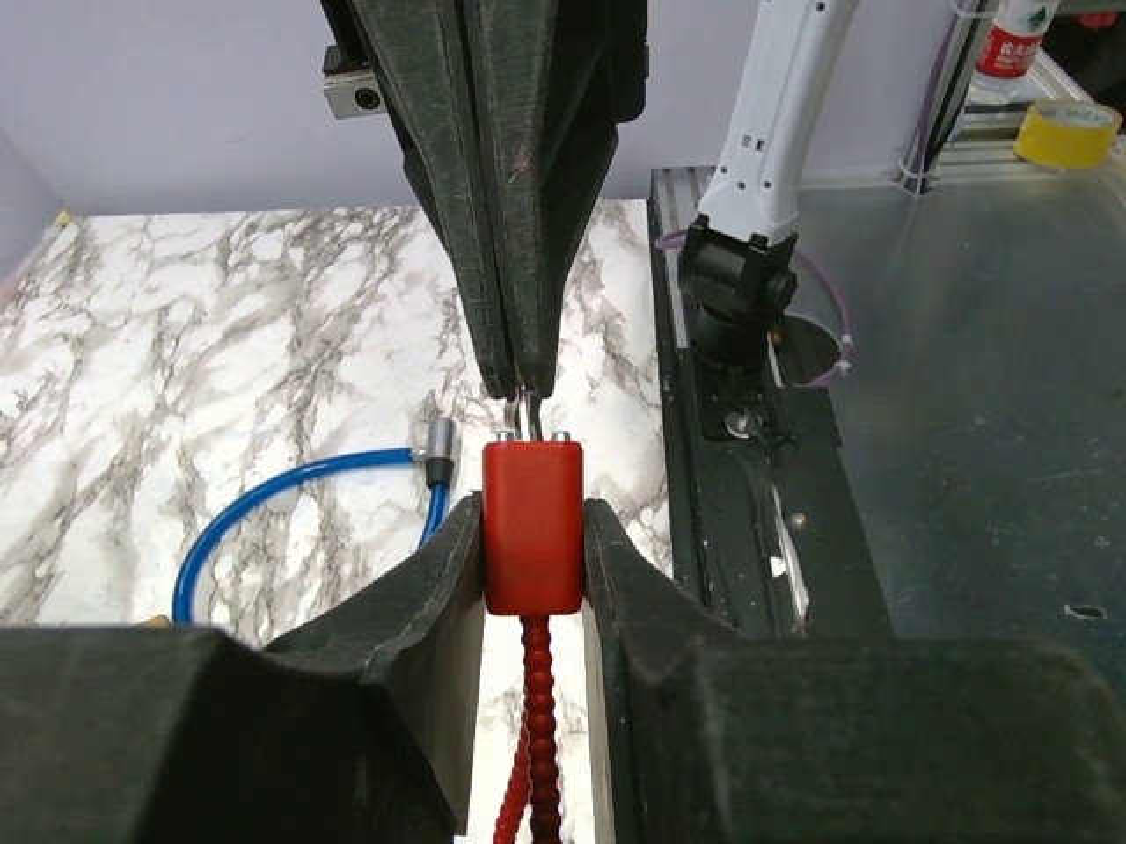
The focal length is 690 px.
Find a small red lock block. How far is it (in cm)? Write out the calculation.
Position in the image: (533, 479)
Endpoints: (531, 441), (533, 614)
Size in the image = √((533 - 531)² + (614 - 441)²) = 173 px
Real size ≈ 3.0 cm
Distance from the camera = focal length · real size / size in the image = 690 · 3.0 / 173 = 12.0 cm
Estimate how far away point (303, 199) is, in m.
0.855
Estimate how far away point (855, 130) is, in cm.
77.8
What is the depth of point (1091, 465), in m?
0.548
